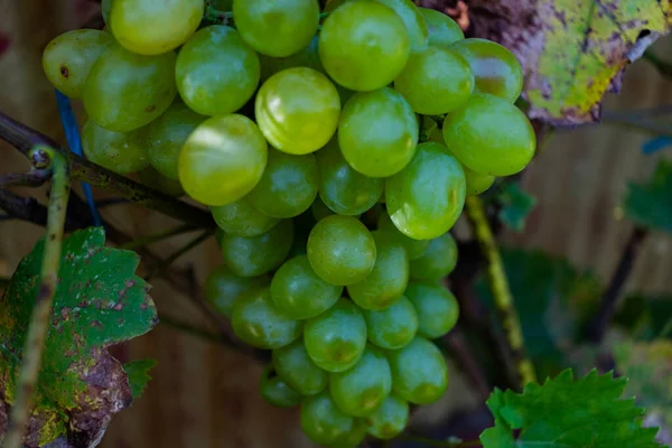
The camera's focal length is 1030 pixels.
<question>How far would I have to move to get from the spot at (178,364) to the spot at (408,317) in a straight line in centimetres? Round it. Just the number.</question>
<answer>27</answer>
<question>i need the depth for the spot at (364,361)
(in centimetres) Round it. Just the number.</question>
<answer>27</answer>
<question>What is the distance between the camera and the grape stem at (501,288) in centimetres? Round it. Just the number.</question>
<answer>35</answer>
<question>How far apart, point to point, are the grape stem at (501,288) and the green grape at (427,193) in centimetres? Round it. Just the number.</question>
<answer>12</answer>
